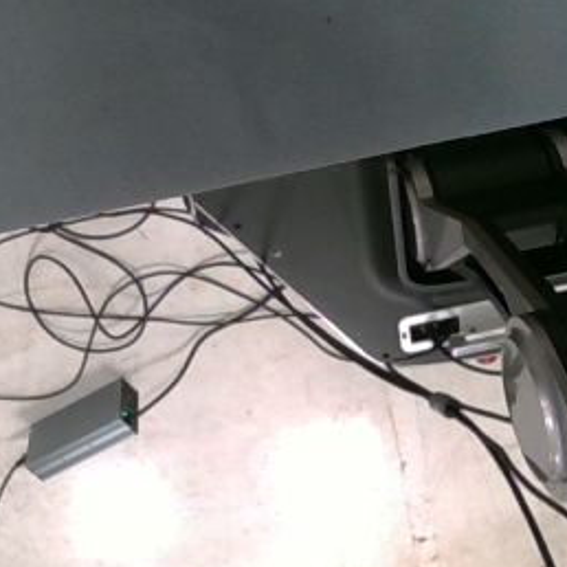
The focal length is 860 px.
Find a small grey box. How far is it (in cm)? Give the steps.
Location: (99, 420)
Edge pixels: (24, 458), (138, 401)
Apparent span = sqrt((138 - 24)^2 + (458 - 401)^2) = 127 px
Physical span: about 20.4 cm
Depth = focal length * physical span / apparent span = 860 * 20.4 / 127 = 138.1 cm
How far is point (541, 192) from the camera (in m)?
0.786
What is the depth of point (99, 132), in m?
0.223
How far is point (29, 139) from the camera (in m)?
0.223
